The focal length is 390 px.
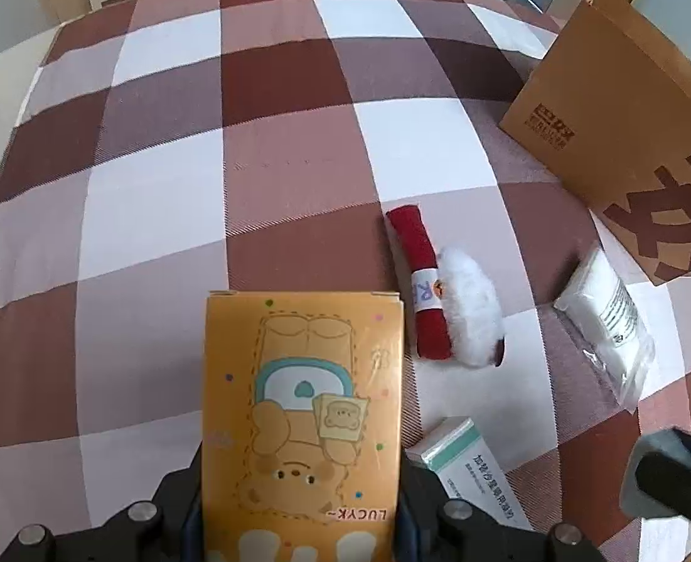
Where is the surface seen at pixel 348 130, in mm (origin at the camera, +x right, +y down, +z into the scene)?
(5, -119, 290)

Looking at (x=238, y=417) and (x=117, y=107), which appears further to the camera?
(x=117, y=107)

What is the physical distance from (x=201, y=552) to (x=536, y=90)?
35.6 centimetres

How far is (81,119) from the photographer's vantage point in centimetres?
26.4

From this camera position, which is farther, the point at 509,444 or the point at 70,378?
the point at 509,444

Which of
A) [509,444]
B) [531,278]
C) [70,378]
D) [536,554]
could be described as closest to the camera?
[536,554]

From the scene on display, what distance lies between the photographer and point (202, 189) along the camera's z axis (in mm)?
252

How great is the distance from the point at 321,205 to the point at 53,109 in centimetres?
28.4

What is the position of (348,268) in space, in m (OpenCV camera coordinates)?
(0.002, -0.008, 0.247)

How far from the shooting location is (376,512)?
0.075m

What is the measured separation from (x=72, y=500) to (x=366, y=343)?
223 millimetres

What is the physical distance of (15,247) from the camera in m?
0.215

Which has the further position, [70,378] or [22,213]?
[22,213]

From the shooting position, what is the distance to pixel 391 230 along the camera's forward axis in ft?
0.862

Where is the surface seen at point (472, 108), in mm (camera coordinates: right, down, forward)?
(123, -166, 328)

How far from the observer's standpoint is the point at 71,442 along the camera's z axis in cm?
17.8

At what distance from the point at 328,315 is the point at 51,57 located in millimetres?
482

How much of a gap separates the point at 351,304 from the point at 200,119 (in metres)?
0.260

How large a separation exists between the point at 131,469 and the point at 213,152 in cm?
22.4

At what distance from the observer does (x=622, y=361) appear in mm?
240

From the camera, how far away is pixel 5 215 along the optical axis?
223mm

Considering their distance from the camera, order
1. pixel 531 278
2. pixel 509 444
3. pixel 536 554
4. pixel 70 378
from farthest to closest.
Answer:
pixel 531 278 → pixel 509 444 → pixel 70 378 → pixel 536 554

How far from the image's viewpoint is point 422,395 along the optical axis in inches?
8.90
